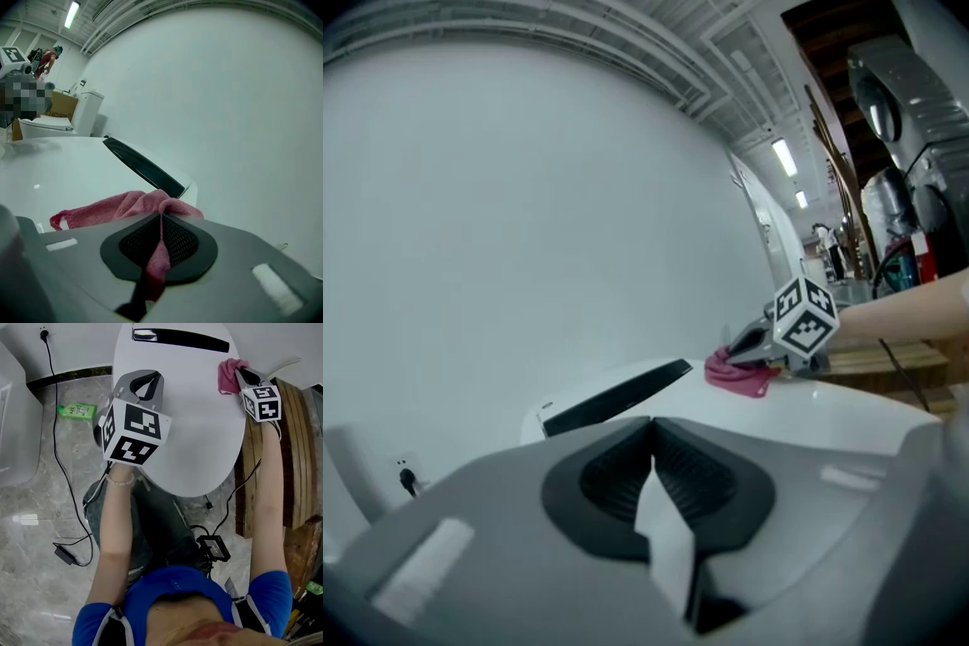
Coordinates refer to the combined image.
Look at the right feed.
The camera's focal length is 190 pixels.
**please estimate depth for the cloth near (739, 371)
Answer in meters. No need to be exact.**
The cloth near (739, 371) sits about 0.29 meters away.

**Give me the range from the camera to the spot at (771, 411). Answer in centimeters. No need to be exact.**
21 centimeters from the camera.

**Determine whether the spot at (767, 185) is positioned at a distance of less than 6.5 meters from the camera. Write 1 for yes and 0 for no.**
1

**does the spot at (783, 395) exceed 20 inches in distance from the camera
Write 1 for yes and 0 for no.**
0

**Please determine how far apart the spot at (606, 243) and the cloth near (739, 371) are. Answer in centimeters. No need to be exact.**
Approximately 53 centimeters.

